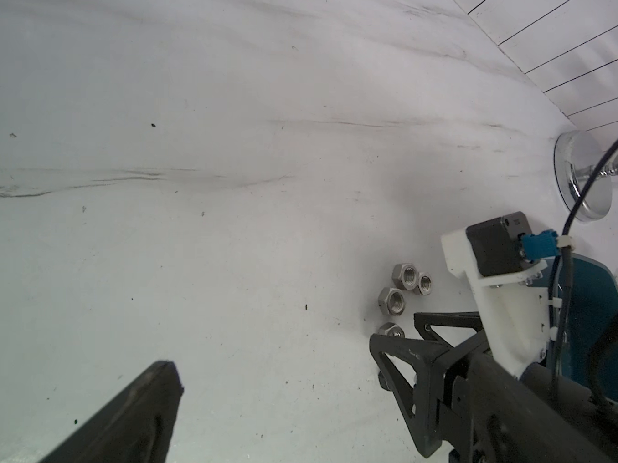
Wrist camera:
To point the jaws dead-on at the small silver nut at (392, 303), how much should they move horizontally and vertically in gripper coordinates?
right: 8.1 cm / down: 13.4 cm
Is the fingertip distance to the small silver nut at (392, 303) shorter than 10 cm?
no
